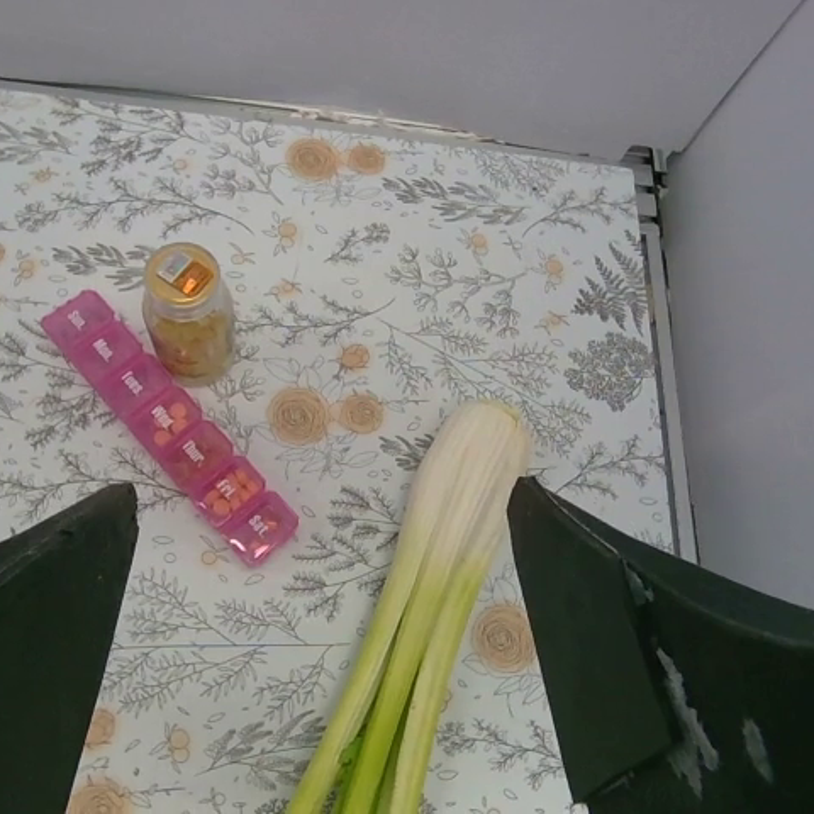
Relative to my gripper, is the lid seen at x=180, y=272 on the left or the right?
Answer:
Left.
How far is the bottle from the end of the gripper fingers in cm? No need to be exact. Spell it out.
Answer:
Twenty-two centimetres.
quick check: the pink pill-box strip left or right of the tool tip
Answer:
Left.
